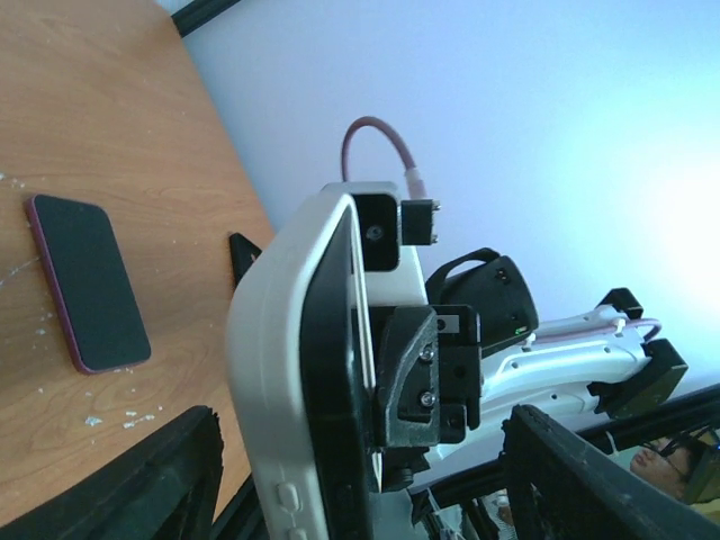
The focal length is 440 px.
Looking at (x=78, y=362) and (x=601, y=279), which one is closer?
(x=78, y=362)

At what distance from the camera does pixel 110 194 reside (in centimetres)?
42.9

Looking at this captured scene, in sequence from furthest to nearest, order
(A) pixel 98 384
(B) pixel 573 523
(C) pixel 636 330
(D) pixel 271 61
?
1. (D) pixel 271 61
2. (C) pixel 636 330
3. (A) pixel 98 384
4. (B) pixel 573 523

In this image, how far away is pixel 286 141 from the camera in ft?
2.705

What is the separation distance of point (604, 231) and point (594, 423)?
0.336 metres

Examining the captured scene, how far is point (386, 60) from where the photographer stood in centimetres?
77.9

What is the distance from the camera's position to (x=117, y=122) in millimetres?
492

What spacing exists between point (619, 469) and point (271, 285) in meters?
0.061

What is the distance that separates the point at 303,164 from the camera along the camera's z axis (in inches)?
32.39

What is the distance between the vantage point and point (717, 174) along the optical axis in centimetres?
69.8

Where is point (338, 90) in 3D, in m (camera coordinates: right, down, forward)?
(-0.033, -0.329, 0.800)

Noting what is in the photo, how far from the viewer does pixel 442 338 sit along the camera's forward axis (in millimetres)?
233

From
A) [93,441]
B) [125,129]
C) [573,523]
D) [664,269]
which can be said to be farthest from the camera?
[664,269]

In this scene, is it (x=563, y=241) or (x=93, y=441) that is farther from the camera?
(x=563, y=241)

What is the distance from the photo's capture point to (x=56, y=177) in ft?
1.225

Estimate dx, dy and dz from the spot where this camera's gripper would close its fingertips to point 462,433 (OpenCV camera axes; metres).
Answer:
(0.052, 0.046, 0.123)

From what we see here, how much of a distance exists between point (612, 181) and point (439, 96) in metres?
0.326

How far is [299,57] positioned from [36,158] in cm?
56.1

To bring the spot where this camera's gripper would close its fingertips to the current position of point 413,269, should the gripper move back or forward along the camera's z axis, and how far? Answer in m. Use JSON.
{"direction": "forward", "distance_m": 0.135}

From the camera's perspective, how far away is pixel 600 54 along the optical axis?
2.341 feet

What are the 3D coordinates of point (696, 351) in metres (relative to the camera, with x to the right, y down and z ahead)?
(0.573, 0.135, 0.732)

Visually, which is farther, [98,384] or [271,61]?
[271,61]

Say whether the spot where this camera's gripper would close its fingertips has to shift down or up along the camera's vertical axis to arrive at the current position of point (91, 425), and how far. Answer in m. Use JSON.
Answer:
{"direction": "down", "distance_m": 0.073}

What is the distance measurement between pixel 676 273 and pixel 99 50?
0.908 metres

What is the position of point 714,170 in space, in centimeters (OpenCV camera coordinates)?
(57.5, -16.2, 69.9)

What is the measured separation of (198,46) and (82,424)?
77.3 cm

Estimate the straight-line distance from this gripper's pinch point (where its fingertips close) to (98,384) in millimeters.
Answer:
303
